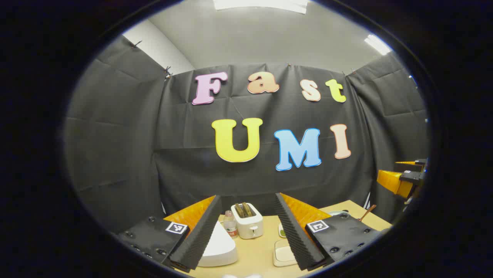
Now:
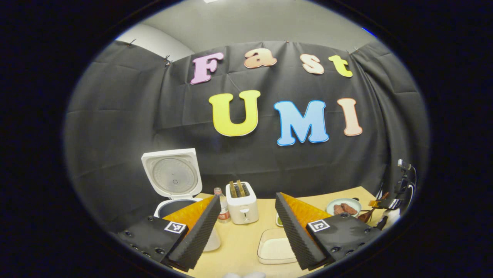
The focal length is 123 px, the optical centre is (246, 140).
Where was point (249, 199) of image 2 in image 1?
[256, 218]
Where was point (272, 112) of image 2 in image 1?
[272, 139]
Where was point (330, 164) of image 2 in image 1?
[322, 184]
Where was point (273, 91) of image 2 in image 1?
[274, 119]
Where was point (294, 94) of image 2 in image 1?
[292, 123]
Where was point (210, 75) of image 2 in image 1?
[213, 96]
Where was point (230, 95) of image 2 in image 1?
[233, 122]
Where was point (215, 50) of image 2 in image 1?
[218, 69]
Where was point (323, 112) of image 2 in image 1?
[317, 139]
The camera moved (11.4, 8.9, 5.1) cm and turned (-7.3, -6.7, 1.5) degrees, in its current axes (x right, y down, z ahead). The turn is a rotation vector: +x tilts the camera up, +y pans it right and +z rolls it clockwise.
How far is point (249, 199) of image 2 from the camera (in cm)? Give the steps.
In image 1: (256, 218)
Lens distortion: too large to triangulate
Estimated depth ≈ 48.3 cm
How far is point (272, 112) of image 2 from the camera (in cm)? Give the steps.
In image 1: (272, 139)
Lens distortion: too large to triangulate
Estimated depth ≈ 76.7 cm
